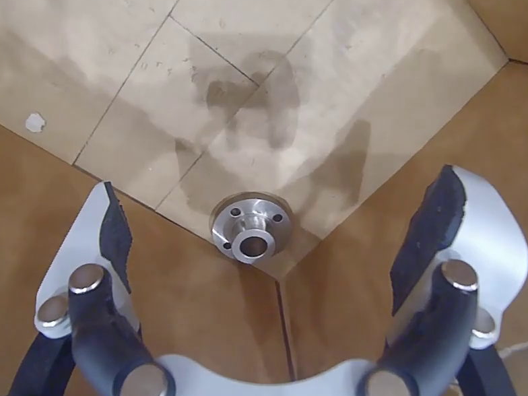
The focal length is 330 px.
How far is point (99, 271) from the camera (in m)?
0.082
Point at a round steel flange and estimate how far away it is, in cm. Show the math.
Location: (250, 227)
Opposite edges: (211, 229), (291, 229)
Size in pixels = 291 - 211 = 80 px
True size: about 5.4 cm
Distance from the camera = focal length * true size / size in pixels = 330 * 5.4 / 80 = 22.3 cm
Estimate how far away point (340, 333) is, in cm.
19.1
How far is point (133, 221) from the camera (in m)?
0.203
